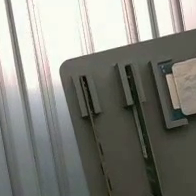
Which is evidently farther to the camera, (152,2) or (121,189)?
(152,2)

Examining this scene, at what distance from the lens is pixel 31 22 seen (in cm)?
34.3

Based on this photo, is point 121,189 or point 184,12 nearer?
point 121,189

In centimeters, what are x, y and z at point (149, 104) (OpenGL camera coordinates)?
(4.2, -0.6, -32.8)

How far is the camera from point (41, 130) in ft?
1.091

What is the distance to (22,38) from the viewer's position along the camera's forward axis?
340 millimetres

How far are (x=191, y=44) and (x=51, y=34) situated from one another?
0.387 feet

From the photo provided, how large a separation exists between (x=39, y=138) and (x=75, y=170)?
0.134ft

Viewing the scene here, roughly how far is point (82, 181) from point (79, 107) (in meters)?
0.062

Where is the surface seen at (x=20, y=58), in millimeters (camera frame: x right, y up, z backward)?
(-66, 33, -338)

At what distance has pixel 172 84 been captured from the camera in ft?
1.051

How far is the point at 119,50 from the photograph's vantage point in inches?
13.16

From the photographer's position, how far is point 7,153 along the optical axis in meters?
0.330

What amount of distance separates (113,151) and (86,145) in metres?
0.023

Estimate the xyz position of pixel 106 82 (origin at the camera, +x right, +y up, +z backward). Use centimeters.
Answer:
(0.7, 1.2, -33.1)

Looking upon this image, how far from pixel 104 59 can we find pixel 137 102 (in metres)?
0.050

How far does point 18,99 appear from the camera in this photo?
334 mm

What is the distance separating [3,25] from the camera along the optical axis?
1.116ft

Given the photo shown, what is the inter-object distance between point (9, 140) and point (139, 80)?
0.120 metres

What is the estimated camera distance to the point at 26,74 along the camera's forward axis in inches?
13.26
